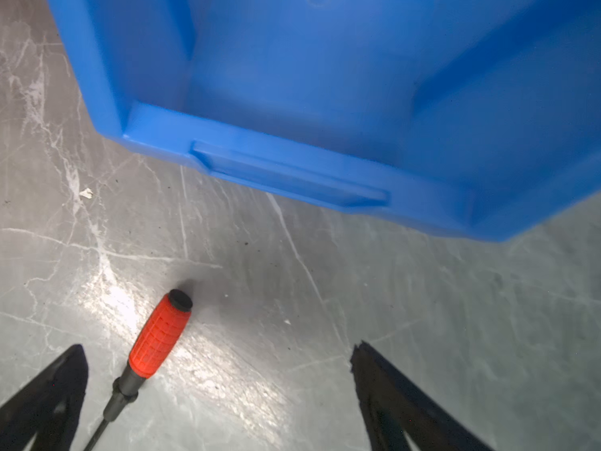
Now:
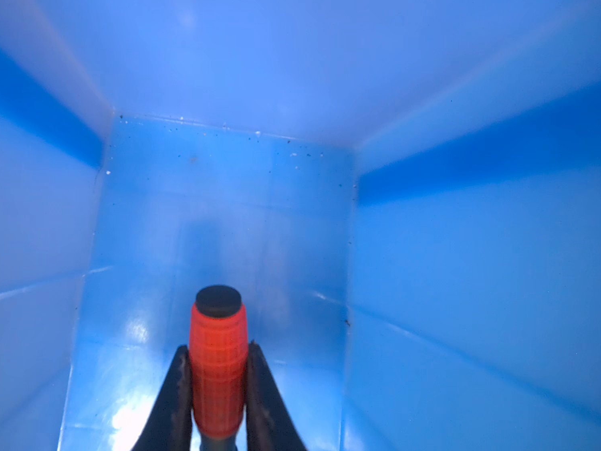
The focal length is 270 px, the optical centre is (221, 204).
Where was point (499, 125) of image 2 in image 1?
out of view
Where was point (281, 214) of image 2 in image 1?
out of view
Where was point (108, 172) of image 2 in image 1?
out of view
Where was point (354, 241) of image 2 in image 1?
out of view
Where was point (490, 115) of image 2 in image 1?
out of view
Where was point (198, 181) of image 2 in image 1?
out of view
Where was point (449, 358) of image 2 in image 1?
out of view
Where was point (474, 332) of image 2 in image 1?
out of view
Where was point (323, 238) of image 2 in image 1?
out of view
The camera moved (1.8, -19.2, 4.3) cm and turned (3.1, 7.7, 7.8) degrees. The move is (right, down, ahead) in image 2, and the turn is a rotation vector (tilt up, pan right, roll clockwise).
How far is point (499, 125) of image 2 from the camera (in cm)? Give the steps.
In image 1: out of view, so can't triangulate
Depth ≈ 6.8 cm
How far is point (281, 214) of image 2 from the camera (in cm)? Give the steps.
In image 1: out of view, so can't triangulate
Depth ≈ 13.3 cm
